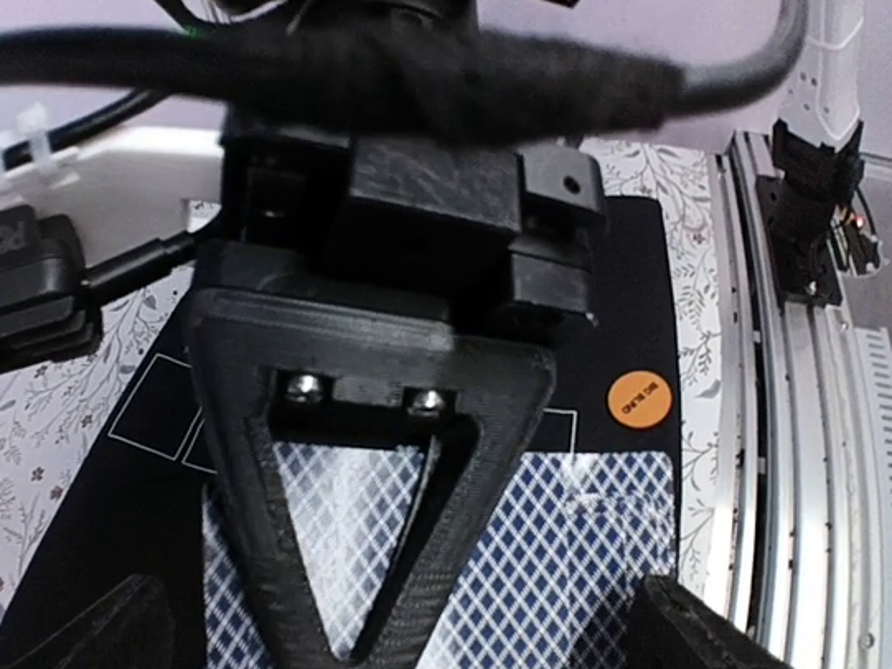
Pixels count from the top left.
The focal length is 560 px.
side offset from the fingertips to the orange disc @ [642, 396] (millimetres; positive means right) ... +182
the orange disc @ [642, 396] axial distance ahead of gripper (millimetres) ... 273
